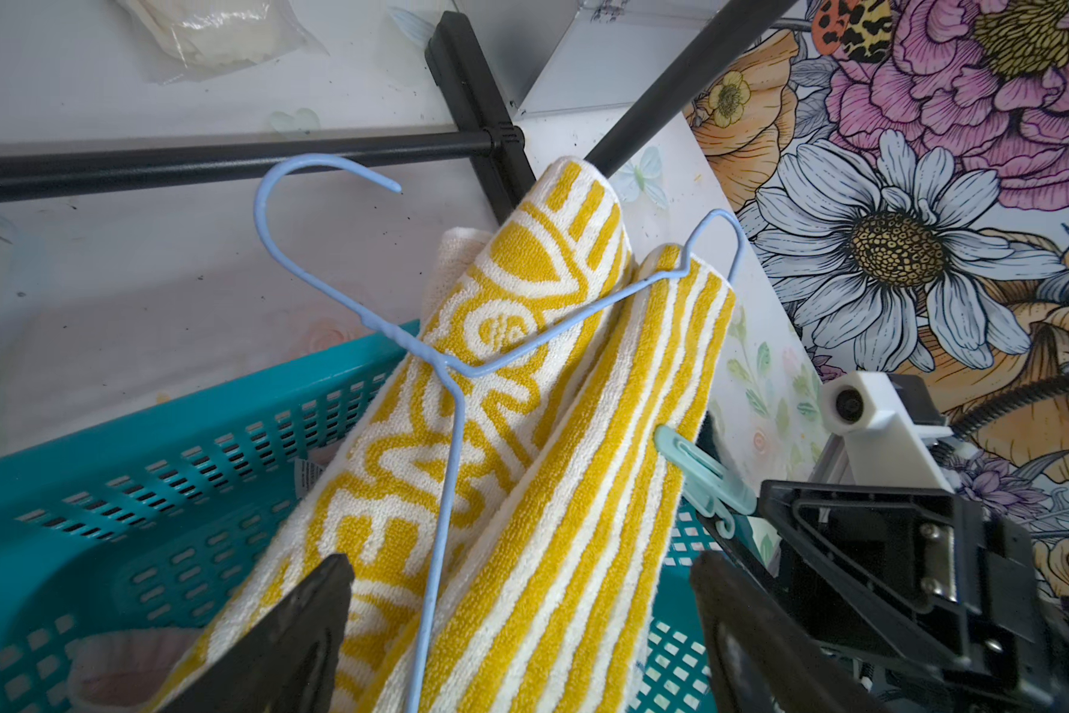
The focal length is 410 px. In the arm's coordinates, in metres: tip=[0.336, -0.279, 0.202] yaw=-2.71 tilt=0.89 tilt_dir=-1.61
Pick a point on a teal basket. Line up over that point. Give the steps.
Teal basket: at (122, 524)
Where the gripper would land: (446, 545)
Gap right in the image ≈ -0.113 m
Gap up in the image ≈ 0.004 m
Image right, in the arm's axes = (cos(yaw), sin(yaw)) = (cos(-2.71), sin(-2.71)) = (-0.908, -0.418)
Image up, in the arm's axes = (-sin(yaw), cos(yaw)) = (0.418, -0.908)
Move = gap right × image right + gap up × image up = -0.113 × (-0.908, -0.418) + 0.004 × (0.418, -0.908) = (0.104, 0.044) m
Goal = tip + move = (0.336, -0.279) + (0.104, 0.044) = (0.440, -0.235) m
Length of the move = √(0.104² + 0.044²) = 0.113 m
Lined up to begin with (within 0.02 m)? 0.113 ≥ 0.02, so no
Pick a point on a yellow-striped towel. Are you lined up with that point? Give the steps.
Yellow-striped towel: at (566, 484)
Where the gripper would land: (446, 545)
Gap right in the image ≈ 0.041 m
Gap up in the image ≈ 0.020 m
Image right, in the arm's axes = (cos(yaw), sin(yaw)) = (cos(-2.71), sin(-2.71)) = (-0.908, -0.418)
Image up, in the arm's axes = (-sin(yaw), cos(yaw)) = (0.418, -0.908)
Move = gap right × image right + gap up × image up = 0.041 × (-0.908, -0.418) + 0.020 × (0.418, -0.908) = (-0.029, -0.035) m
Goal = tip + move = (0.336, -0.279) + (-0.029, -0.035) = (0.307, -0.314) m
Length of the move = √((-0.029)² + (-0.035)²) = 0.045 m
Lined up (within 0.02 m)? 0.045 ≥ 0.02, so no
